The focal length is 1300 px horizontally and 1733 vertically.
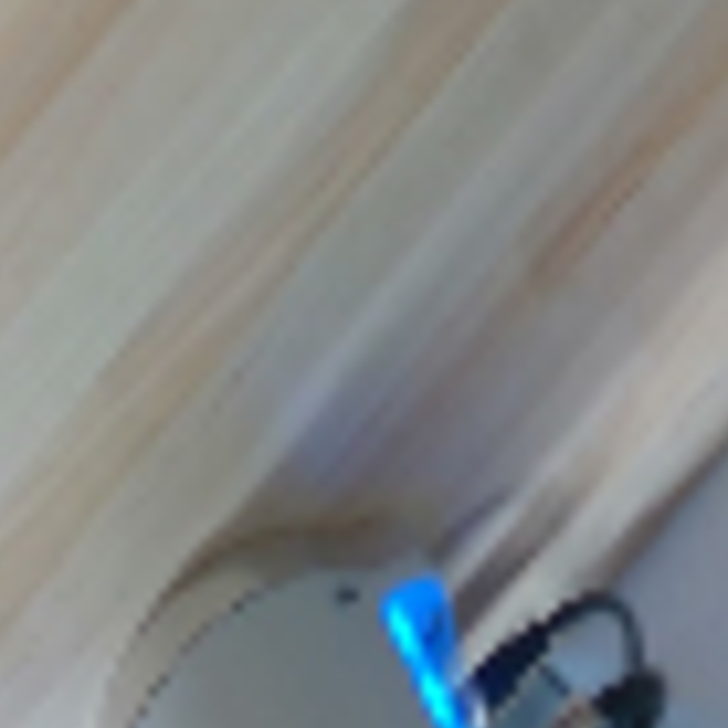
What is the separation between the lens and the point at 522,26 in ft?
1.548

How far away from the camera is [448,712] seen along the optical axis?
53.6cm

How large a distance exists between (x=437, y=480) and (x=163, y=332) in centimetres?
15.1

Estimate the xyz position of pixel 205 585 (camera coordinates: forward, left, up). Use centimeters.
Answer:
(50.1, 6.1, -6.4)

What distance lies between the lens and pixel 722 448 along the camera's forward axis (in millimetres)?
647

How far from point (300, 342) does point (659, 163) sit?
0.538 ft

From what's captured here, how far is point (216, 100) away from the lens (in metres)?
0.420

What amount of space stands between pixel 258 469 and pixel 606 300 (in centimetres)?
16.3

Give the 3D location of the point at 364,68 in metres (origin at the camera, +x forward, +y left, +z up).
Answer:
(0.444, 0.000, 0.076)

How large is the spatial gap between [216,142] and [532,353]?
179 millimetres

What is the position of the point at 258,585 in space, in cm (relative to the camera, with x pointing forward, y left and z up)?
(50.3, 4.1, -6.4)

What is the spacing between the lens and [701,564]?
65.5 centimetres

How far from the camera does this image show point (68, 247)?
416 mm

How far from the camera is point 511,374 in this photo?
0.548 meters

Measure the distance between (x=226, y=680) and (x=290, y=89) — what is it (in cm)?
16.9

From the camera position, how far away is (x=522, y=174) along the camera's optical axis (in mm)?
503

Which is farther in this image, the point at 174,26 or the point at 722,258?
the point at 722,258

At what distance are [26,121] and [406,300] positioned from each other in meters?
0.166

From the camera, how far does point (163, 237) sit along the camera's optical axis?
433 millimetres

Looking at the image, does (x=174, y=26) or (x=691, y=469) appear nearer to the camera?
(x=174, y=26)

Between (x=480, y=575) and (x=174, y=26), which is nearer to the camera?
(x=174, y=26)
